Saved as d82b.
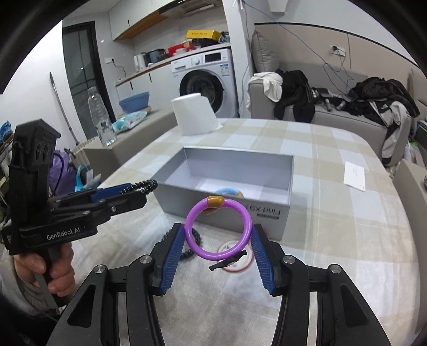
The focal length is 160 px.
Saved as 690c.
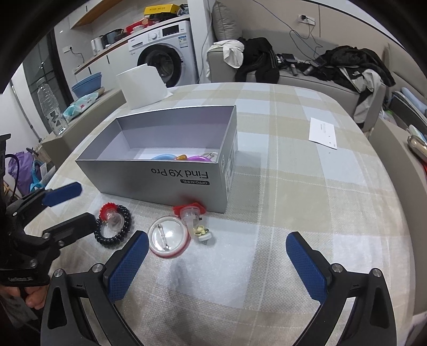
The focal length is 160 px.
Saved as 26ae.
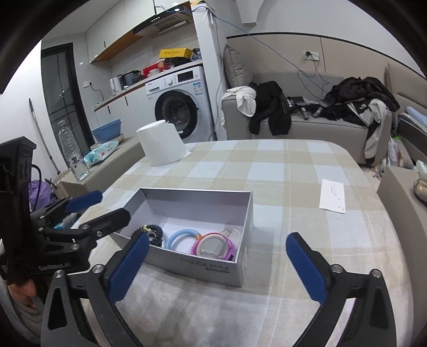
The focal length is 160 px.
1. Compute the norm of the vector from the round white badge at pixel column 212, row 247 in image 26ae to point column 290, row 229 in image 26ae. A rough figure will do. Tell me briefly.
approx 0.11m
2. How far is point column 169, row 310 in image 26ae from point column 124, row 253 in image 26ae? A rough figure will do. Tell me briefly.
Roughly 0.13m.
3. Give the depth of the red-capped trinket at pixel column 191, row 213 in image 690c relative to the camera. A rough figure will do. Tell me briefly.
Estimated at 0.14m.
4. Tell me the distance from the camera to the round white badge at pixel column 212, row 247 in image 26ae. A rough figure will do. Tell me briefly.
Looks like 0.20m.
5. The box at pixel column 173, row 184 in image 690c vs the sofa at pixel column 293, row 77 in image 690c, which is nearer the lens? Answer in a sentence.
I'd say the box.
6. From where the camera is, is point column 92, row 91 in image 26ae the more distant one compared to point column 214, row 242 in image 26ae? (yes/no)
Yes
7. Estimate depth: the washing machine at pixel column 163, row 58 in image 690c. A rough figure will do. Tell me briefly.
Somewhere near 1.05m.
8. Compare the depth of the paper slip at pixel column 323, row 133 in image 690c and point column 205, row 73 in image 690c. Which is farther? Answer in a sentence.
Point column 205, row 73 in image 690c is further away.
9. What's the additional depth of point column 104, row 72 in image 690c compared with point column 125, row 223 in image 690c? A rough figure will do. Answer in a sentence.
I'd say 1.04m.
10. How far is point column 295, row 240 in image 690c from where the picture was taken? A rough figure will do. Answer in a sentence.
Its depth is about 0.09m.
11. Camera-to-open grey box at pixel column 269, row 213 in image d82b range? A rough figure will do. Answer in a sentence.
I'd say 0.16m.
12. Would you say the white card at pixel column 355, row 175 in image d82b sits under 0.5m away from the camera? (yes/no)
Yes
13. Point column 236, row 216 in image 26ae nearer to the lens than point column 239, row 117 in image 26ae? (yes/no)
Yes
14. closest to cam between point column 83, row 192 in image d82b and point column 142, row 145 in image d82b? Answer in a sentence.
Point column 83, row 192 in image d82b is closer.
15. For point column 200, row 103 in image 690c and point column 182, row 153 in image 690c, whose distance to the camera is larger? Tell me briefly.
Point column 200, row 103 in image 690c, by depth.
